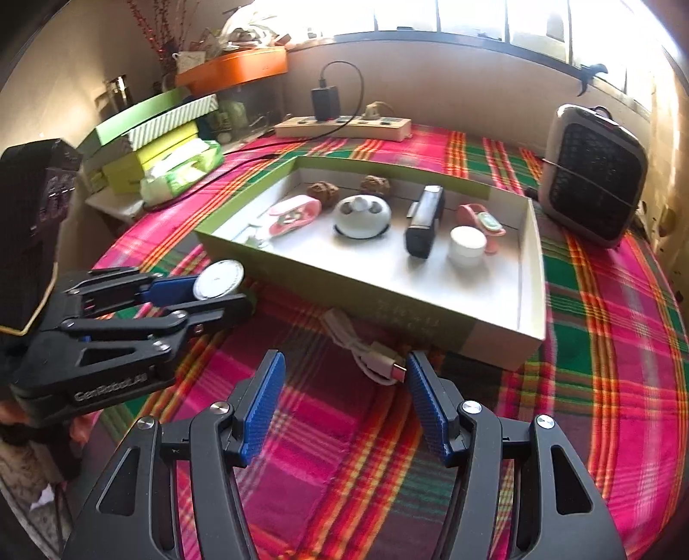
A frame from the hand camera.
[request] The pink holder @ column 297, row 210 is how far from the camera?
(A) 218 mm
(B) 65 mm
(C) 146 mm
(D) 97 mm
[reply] (A)
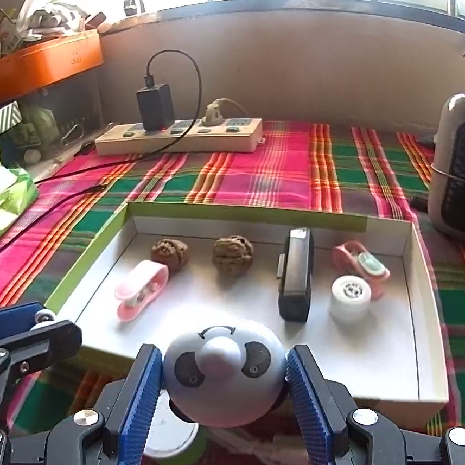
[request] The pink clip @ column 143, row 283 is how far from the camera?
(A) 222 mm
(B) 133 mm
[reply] (A)
